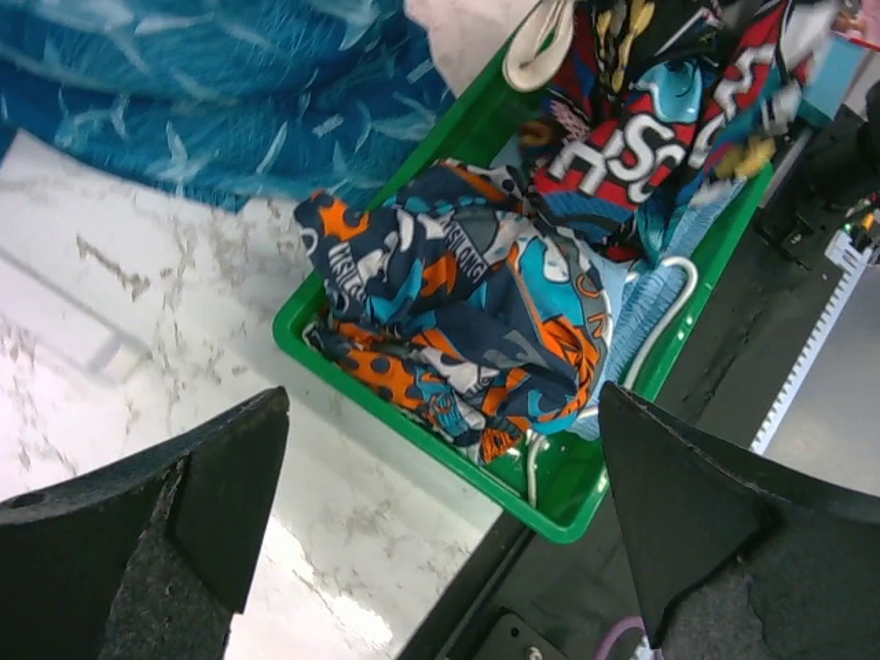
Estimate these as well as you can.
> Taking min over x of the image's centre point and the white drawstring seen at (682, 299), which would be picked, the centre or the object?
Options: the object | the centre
the centre
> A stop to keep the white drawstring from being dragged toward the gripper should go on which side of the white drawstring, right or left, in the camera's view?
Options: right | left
left
